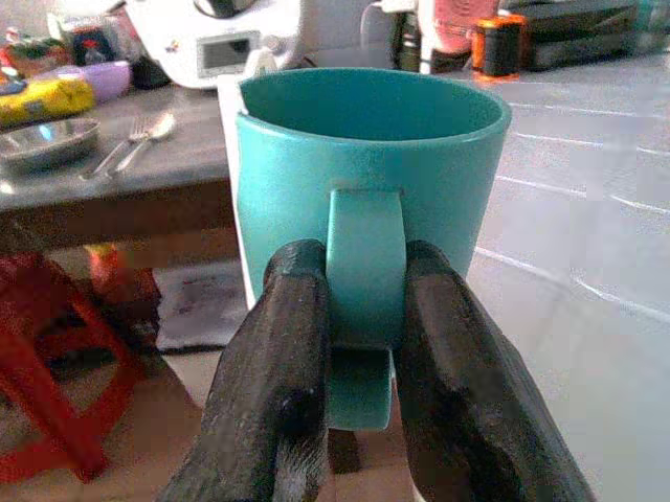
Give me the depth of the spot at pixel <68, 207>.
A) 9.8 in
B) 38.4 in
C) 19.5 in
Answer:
C)
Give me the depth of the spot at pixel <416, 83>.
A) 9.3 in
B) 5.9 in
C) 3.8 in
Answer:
B)
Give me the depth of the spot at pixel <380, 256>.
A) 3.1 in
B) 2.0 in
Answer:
A)
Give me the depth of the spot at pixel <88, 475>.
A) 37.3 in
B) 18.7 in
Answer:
A)
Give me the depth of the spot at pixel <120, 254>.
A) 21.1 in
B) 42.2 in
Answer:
B)
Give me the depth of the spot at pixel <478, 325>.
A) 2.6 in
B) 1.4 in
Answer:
A)
